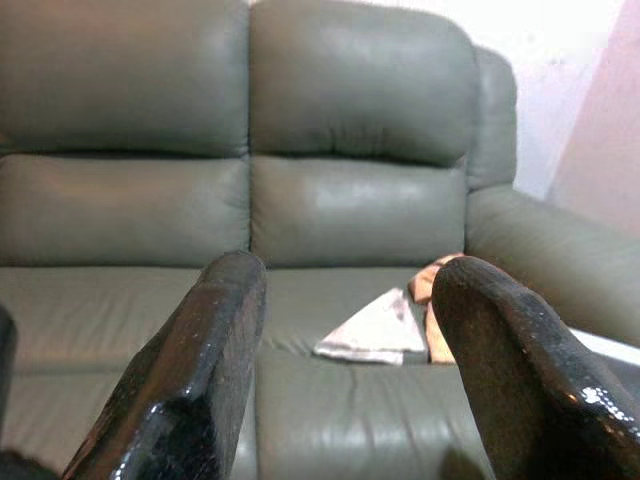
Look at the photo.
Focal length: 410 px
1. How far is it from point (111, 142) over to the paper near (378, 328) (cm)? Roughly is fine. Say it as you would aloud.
Sixty-six centimetres
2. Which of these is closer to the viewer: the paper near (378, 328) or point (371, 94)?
The paper near (378, 328)
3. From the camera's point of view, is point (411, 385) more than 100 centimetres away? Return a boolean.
False
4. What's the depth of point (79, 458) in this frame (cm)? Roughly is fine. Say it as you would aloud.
Five centimetres
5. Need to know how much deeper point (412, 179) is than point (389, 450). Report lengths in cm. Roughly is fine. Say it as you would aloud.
Forty-three centimetres
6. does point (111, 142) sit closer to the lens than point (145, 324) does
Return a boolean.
False
